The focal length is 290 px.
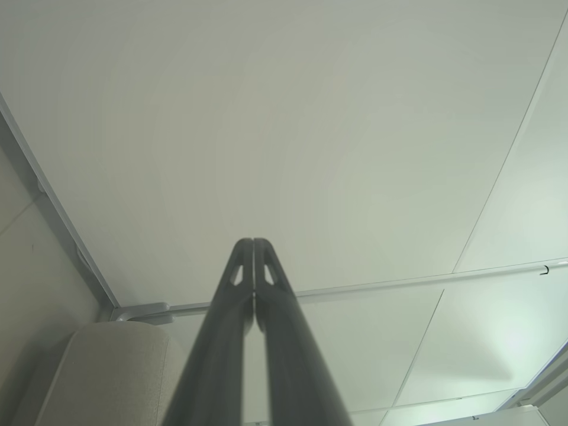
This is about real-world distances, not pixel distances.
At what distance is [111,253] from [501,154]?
101.6 centimetres

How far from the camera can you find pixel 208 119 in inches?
22.36

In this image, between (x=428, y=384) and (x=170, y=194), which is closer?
(x=170, y=194)

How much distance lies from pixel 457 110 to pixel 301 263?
53.6 centimetres

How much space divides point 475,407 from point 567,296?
0.759 m

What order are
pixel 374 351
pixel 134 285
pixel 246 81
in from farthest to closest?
pixel 374 351, pixel 134 285, pixel 246 81

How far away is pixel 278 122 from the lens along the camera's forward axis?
0.589m

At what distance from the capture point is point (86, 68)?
0.478 m

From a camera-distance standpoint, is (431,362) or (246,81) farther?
(431,362)

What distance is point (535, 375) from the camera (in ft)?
4.672

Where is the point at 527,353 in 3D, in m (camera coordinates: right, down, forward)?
(1.031, 0.596, 1.285)

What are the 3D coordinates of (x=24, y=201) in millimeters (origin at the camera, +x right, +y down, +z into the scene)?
(-591, -25, 593)

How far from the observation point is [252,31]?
1.571ft

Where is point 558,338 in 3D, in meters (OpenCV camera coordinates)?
(1.124, 0.515, 1.237)

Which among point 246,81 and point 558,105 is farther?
point 558,105

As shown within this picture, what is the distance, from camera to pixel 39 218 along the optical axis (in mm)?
638

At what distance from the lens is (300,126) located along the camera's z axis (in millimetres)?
601

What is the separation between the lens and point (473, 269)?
3.096 feet

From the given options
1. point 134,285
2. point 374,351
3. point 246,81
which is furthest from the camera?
point 374,351

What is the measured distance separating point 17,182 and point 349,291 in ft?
3.051

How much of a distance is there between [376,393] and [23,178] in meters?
1.616

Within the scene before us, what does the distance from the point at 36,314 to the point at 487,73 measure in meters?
1.090

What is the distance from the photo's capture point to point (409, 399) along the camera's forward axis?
1469 mm
